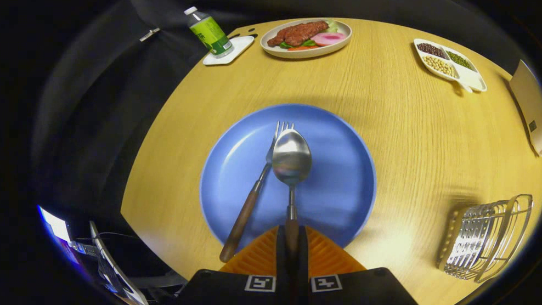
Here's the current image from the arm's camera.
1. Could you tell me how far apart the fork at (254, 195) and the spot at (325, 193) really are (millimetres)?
77 mm.
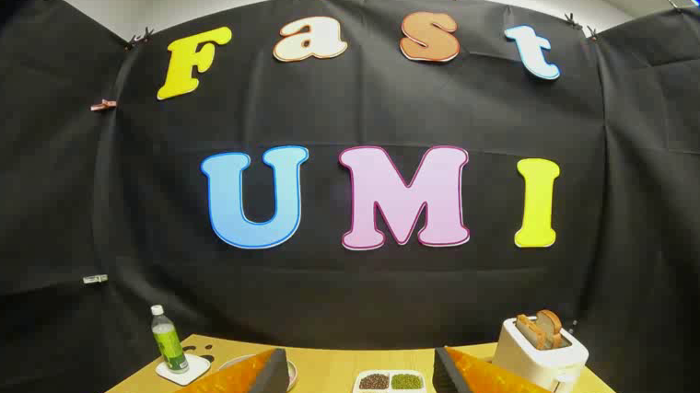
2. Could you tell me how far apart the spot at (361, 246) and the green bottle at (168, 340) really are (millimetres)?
591 mm.
